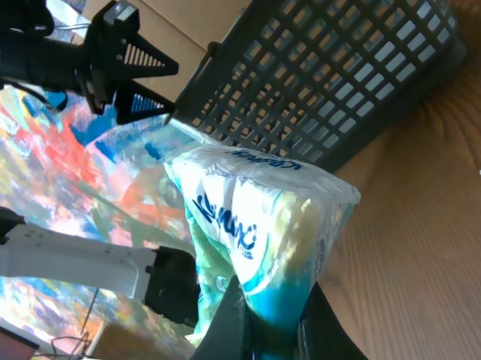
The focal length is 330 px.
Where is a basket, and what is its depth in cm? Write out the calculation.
Pixel: (321, 68)
Edge pixels: (187, 85), (435, 85)
Size in the image = 435 - 187 = 248 px
Physical size ≈ 34.6 cm
Distance from the camera = focal length · physical size / size in the image = 330 · 34.6 / 248 = 46.0 cm
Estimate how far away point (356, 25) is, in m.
0.406
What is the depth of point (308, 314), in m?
0.066
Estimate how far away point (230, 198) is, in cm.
8.1
